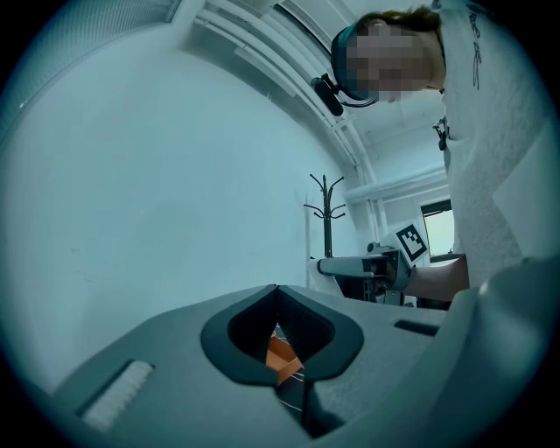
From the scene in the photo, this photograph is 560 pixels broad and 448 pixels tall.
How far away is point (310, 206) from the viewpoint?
1.135 metres

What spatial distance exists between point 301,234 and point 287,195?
1.077ft

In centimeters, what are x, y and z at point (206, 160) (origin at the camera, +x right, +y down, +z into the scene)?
(-38.4, -32.7, 61.2)

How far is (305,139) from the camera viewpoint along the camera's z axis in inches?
57.04

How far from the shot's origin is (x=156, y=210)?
42.8 cm

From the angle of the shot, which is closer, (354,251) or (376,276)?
(376,276)

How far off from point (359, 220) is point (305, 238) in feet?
5.379

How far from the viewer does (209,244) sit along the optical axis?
1.850 feet

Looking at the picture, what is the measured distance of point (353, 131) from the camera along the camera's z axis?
153.6cm

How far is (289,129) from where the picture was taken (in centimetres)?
124.6

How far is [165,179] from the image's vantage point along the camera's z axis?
0.466 metres

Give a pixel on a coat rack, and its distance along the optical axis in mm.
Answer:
(326,214), 979 mm

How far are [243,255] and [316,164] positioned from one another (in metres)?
1.346

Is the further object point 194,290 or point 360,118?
point 360,118

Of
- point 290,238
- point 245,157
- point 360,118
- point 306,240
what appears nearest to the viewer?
point 245,157

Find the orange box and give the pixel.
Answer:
(282, 354)

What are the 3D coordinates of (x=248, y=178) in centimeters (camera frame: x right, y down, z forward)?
(-18.4, -27.4, 78.5)

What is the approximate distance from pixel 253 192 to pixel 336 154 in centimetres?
217.2

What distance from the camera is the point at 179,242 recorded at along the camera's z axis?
477mm
